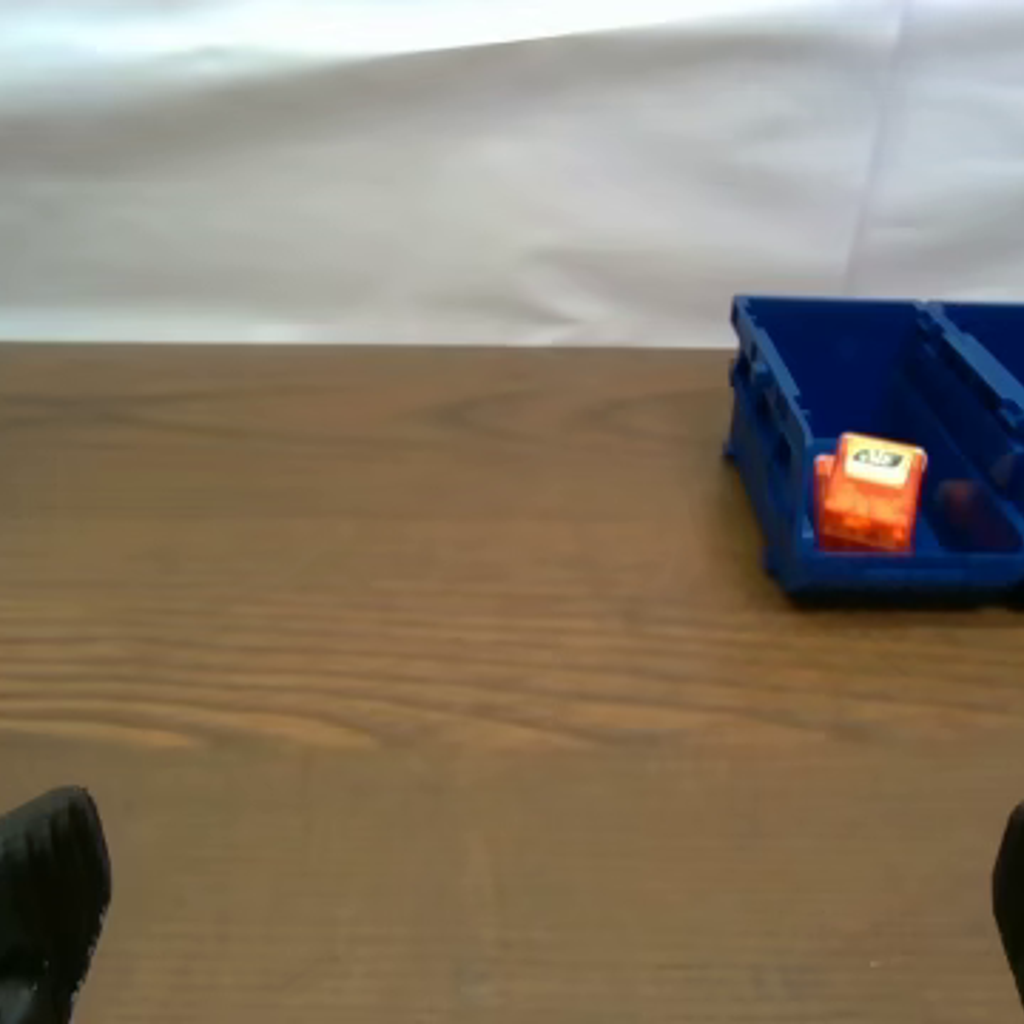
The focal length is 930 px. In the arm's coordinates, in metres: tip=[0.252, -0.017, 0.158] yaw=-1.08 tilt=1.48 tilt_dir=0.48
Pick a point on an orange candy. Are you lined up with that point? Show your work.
Orange candy: at (871, 479)
Spot straight below the gripper: below the image
Gap right in the image ≈ 0.131 m
Gap up in the image ≈ 0.283 m
Image right, in the arm's axes = (cos(yaw), sin(yaw)) = (cos(-1.08), sin(-1.08)) = (0.471, -0.882)
Image up, in the arm's axes = (-sin(yaw), cos(yaw)) = (0.882, 0.471)
Move = gap right * image right + gap up * image up = 0.131 * (0.471, -0.882) + 0.283 * (0.882, 0.471) = (0.311, 0.018) m
Target = tip + move = (0.252, -0.017) + (0.311, 0.018) = (0.563, 0.001) m
Distance to move = sqrt(0.311^2 + 0.018^2) = 0.312 m
Lined up (within 0.02 m)? 0.312 >= 0.02, so no
